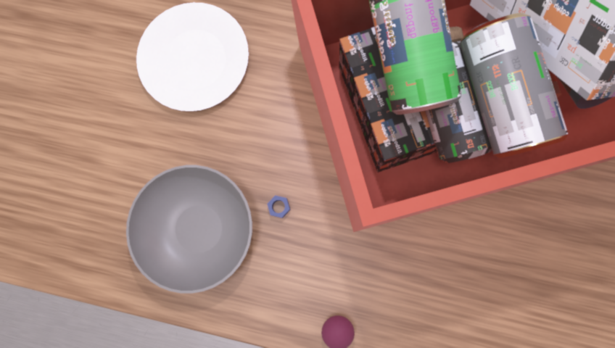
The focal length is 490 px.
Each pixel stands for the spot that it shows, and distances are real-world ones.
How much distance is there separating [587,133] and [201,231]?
507 millimetres

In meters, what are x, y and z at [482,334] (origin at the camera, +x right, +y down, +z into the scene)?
(0.213, 0.195, 0.591)

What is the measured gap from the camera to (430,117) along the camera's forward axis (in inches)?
19.98

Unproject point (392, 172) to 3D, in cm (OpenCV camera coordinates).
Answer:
(10.9, -0.1, 62.2)

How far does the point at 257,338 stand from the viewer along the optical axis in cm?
60.6

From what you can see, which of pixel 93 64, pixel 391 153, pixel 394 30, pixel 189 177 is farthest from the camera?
pixel 93 64

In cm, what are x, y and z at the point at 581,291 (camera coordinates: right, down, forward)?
(33.3, 14.3, 59.2)

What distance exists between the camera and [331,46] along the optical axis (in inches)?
25.60

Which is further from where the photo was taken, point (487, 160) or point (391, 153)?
point (487, 160)

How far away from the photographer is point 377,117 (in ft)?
1.761

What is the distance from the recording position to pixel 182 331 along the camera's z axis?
1263 mm

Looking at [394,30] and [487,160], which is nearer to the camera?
[394,30]

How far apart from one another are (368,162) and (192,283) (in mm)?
266

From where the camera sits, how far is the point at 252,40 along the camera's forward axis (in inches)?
26.03

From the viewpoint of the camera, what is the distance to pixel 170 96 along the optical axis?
2.111ft

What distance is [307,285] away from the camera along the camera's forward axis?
0.611m

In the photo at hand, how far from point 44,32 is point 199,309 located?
1.445 ft

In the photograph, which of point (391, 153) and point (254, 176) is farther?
point (254, 176)

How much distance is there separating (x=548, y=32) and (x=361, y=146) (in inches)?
10.04

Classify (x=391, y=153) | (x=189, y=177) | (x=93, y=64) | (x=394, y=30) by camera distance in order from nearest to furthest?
(x=394, y=30) < (x=391, y=153) < (x=189, y=177) < (x=93, y=64)

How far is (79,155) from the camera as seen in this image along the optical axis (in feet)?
2.140

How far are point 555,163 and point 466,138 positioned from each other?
0.333ft

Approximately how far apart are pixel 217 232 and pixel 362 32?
0.304 m
